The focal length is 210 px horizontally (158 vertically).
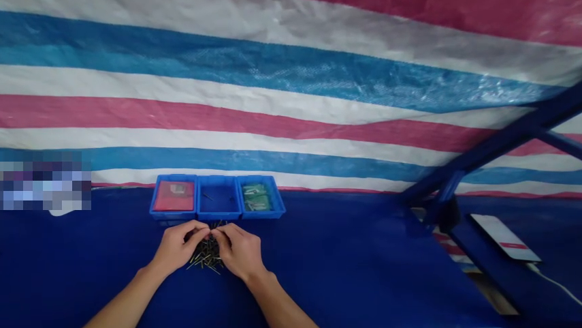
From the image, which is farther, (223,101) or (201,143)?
(201,143)

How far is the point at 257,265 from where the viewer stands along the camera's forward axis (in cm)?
33.7

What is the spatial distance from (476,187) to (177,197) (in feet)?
2.704

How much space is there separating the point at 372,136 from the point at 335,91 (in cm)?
18.3

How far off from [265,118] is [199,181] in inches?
9.37

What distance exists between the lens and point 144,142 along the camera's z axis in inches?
15.90

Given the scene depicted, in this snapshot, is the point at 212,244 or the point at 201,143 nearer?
the point at 212,244

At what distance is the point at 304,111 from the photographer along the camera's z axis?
435mm

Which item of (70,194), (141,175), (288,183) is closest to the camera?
(70,194)

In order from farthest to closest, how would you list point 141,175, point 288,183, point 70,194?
point 288,183, point 141,175, point 70,194

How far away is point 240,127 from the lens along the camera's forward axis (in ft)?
1.493

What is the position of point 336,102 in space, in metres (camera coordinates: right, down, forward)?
(0.069, -0.137, 0.433)

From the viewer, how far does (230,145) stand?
483mm

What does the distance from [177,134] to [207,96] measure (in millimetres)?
126

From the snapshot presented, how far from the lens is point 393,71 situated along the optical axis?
418mm

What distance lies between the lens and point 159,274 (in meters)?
0.275

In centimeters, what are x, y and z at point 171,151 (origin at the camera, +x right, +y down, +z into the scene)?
(-26.8, -4.0, 44.1)

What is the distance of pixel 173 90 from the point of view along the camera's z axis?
358 mm

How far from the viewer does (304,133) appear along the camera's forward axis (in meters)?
0.490

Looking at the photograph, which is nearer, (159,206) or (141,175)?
(159,206)

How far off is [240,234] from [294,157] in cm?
29.3

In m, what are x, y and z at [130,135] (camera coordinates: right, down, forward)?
(-0.328, -0.084, 0.385)

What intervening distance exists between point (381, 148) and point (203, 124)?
1.350ft
